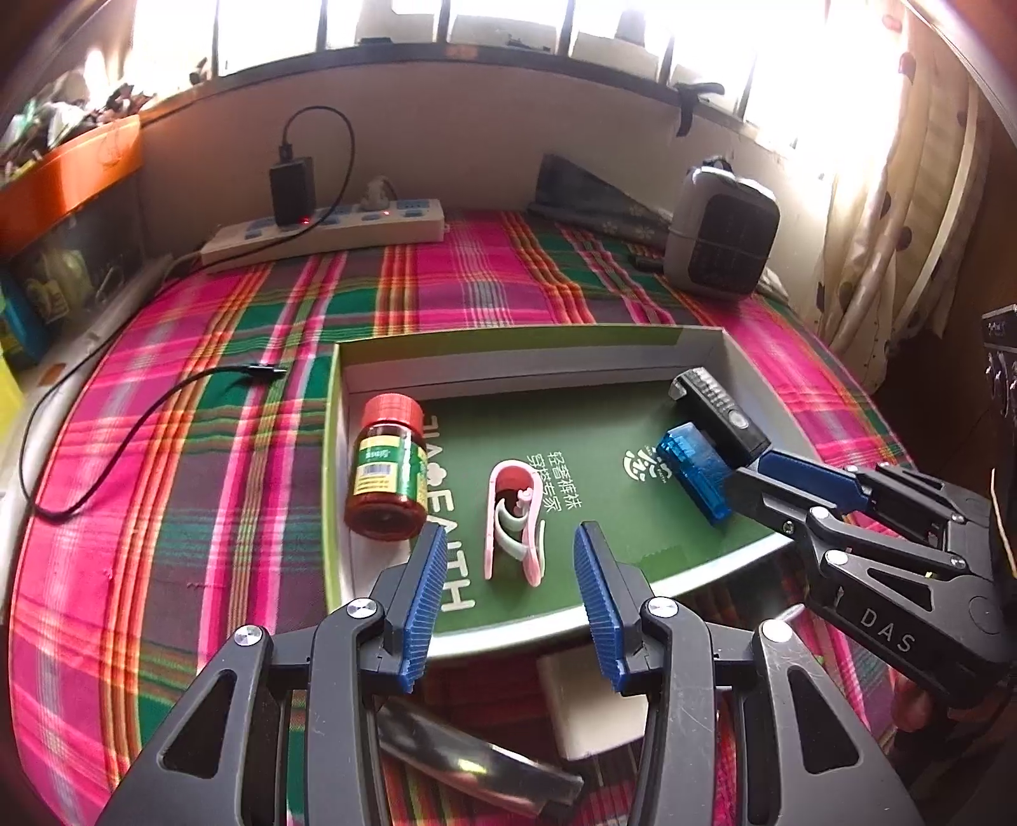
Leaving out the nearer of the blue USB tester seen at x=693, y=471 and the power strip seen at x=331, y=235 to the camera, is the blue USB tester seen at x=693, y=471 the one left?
no
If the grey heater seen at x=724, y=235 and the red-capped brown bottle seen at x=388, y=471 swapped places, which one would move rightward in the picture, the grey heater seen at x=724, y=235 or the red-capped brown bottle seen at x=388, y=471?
the red-capped brown bottle
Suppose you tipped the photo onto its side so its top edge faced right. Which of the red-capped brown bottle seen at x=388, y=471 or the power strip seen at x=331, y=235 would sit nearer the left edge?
the red-capped brown bottle
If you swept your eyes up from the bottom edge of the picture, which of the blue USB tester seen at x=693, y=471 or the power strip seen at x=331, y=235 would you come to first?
the blue USB tester
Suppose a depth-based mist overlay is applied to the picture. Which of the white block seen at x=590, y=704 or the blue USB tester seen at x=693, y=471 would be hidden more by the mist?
the blue USB tester
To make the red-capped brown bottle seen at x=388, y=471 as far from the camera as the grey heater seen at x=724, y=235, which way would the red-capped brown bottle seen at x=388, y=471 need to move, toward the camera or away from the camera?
away from the camera
